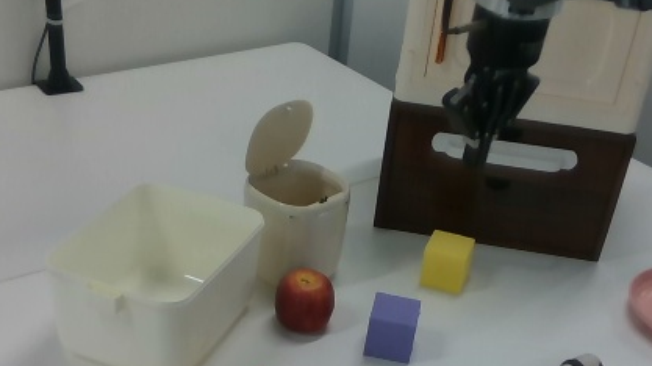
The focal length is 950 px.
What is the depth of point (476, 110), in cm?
98.8
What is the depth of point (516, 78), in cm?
97.0
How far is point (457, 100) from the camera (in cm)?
94.7
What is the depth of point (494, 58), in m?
0.925
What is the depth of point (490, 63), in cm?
93.0
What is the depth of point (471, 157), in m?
1.019
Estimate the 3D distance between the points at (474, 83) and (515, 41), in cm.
5.8
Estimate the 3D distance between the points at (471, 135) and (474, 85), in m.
0.059
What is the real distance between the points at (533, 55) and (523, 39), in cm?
2.6
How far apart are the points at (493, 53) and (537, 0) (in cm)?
16.8
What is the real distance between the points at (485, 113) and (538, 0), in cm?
23.0
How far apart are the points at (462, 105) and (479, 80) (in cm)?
3.0
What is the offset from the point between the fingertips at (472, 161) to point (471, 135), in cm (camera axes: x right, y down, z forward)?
-1.0, -2.1, -5.5
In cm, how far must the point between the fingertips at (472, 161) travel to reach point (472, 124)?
7.3
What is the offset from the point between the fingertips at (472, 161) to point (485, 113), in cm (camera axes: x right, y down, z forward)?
0.3, -4.3, -6.0
